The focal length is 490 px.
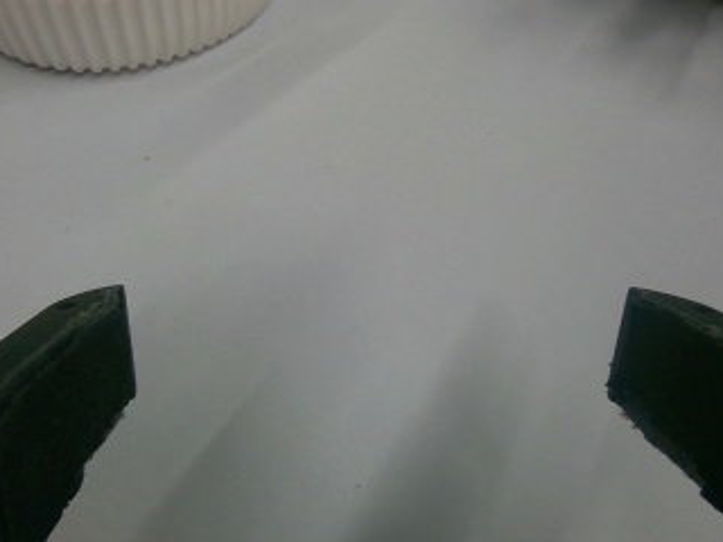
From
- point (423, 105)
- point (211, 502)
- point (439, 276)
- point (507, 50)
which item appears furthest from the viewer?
point (507, 50)

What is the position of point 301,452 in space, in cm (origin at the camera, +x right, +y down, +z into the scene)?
(-1.5, 4.6, 12.2)

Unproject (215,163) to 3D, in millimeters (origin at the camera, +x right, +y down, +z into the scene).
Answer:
(-54, -40, 178)

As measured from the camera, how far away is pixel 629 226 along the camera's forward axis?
19.0 cm

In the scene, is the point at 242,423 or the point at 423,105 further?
the point at 423,105

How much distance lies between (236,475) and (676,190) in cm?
20.0

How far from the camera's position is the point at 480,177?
195 mm

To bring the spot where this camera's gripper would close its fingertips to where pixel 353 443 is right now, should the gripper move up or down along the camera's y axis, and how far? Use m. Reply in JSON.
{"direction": "down", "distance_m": 0.037}

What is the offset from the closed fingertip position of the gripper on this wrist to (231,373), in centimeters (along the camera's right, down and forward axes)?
(-3.7, 2.0, 1.8)

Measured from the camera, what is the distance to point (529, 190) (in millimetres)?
195

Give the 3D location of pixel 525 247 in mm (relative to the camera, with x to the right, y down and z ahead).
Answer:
(57, -8, 176)

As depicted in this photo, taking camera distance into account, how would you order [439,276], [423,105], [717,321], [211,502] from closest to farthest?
[717,321], [211,502], [439,276], [423,105]

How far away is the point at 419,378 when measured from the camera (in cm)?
13.9

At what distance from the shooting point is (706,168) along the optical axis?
0.219 metres

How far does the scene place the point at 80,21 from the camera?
0.174m

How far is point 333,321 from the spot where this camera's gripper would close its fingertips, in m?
0.035

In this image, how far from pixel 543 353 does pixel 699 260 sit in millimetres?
81

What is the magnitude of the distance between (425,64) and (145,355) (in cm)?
18.7

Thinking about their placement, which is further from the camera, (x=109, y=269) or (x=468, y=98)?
(x=468, y=98)

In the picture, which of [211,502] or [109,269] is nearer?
[211,502]

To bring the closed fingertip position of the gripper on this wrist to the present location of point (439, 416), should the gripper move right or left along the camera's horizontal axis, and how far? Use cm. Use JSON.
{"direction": "right", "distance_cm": 1.9}

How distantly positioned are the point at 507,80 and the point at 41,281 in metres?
0.215

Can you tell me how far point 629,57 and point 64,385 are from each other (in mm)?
305

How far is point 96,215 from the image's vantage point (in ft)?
0.511

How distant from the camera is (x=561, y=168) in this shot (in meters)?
0.206

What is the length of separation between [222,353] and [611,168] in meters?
0.174

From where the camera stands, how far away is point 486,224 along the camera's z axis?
0.590ft
